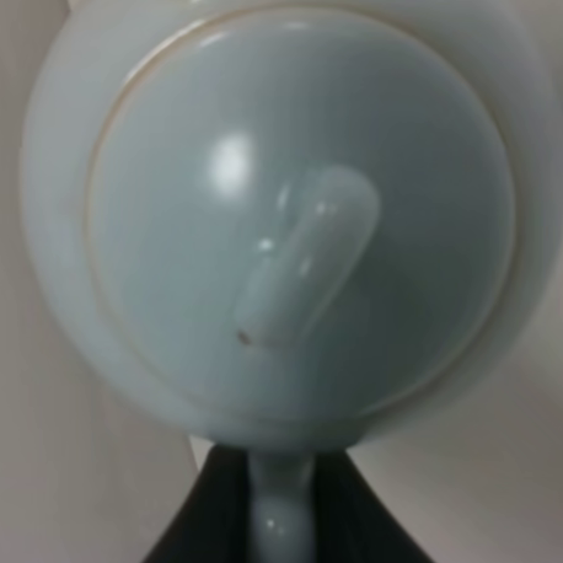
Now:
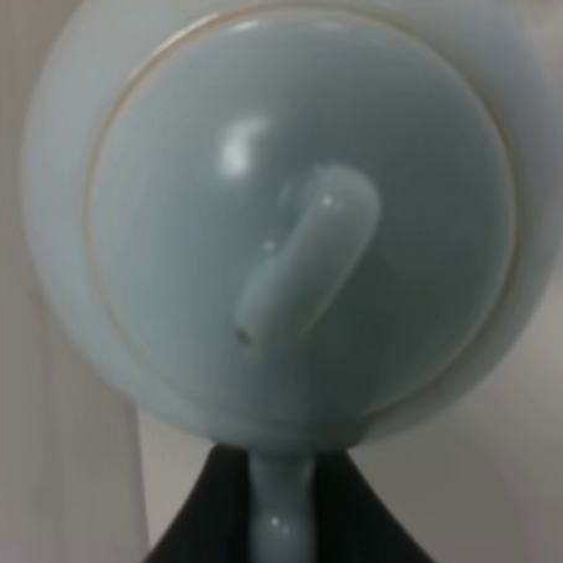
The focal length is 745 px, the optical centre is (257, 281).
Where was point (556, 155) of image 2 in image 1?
[532, 98]
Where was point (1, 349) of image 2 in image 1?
[44, 366]
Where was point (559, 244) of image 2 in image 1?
[551, 187]
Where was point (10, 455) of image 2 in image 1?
[69, 464]
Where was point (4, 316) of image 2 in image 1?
[40, 334]
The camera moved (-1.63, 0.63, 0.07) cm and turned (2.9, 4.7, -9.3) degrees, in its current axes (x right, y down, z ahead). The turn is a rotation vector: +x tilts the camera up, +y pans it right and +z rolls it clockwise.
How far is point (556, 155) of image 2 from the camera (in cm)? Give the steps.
Match in image 1: (532, 98)
Lens distortion: small
Corrected for the turn = (532, 98) rotated by (-2.9, -4.7, 9.3) degrees = (484, 182)
Disparity in x = 484 - 556 = -72 px
Pixels from centre = 484 - 257 = 227 px
Depth = (focal length * move right - pixels from centre * move ahead) / disparity = (745 * (-1.63) - 227 * 0.07) / (-72) = (-1214.35 - 15.89) / (-72) = -1230.24 / (-72) = 17.1 cm
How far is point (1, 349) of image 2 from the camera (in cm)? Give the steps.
Match in image 1: (44, 366)
Lens distortion: small
Corrected for the turn = (44, 366) rotated by (-2.9, -4.7, 9.3) degrees = (-40, 365)
Disparity in x = -40 - 1 = -41 px
Pixels from centre = -40 - 257 = -297 px
Depth = (focal length * move right - pixels from centre * move ahead) / disparity = (745 * (-1.63) - (-297) * 0.07) / (-41) = (-1214.35 - (-20.79)) / (-41) = -1193.56 / (-41) = 29.1 cm
